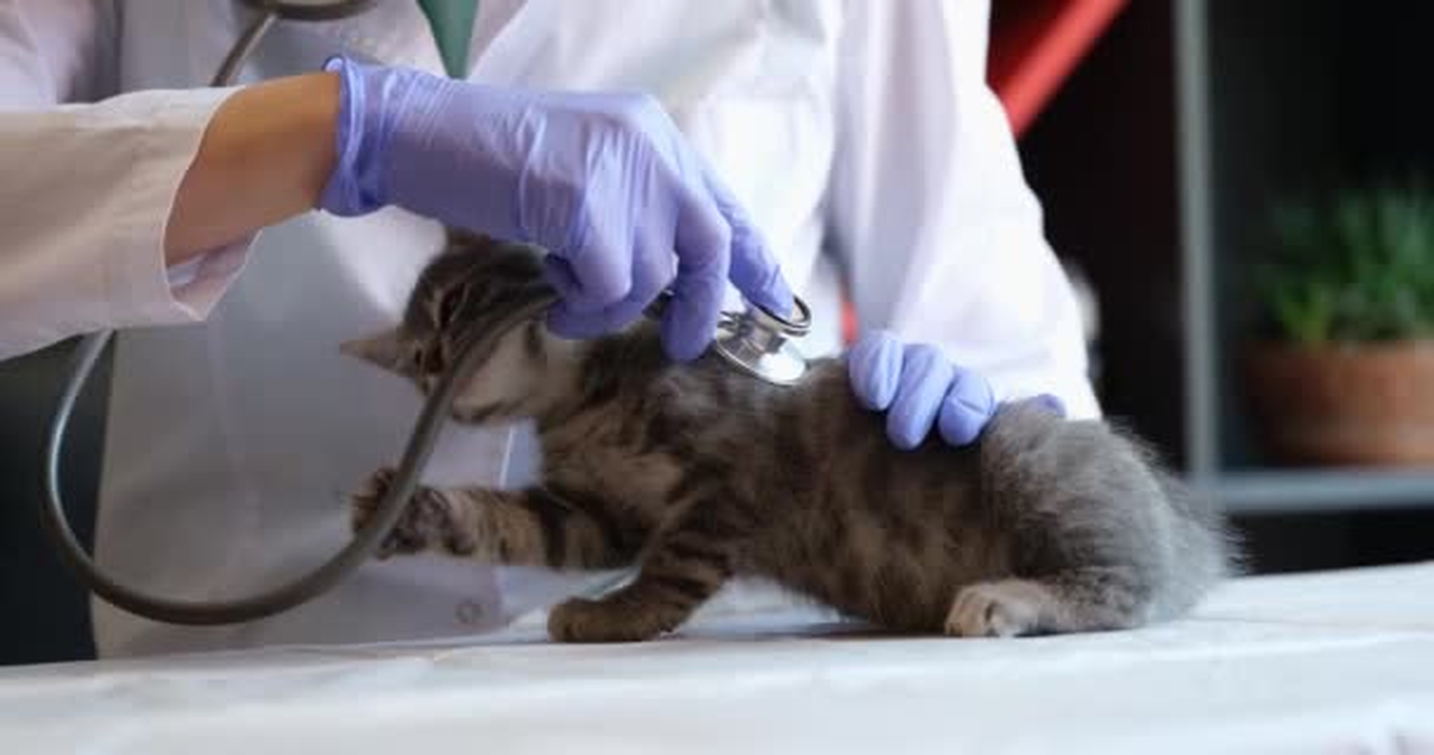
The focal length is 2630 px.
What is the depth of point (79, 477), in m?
1.45
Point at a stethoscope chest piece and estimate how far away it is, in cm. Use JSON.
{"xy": [765, 343], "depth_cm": 110.5}
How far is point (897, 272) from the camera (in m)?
1.37
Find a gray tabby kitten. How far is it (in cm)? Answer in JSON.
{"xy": [777, 484], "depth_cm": 116.2}
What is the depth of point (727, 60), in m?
1.30
